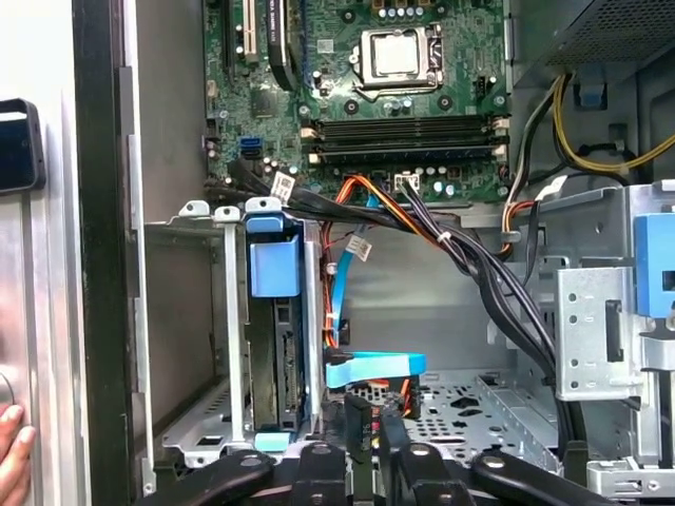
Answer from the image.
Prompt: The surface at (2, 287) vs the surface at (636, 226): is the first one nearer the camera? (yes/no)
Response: No.

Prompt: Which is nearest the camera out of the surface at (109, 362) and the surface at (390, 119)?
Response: It looks like the surface at (109, 362) is nearer.

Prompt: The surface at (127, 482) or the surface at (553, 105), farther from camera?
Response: The more distant is the surface at (553, 105).

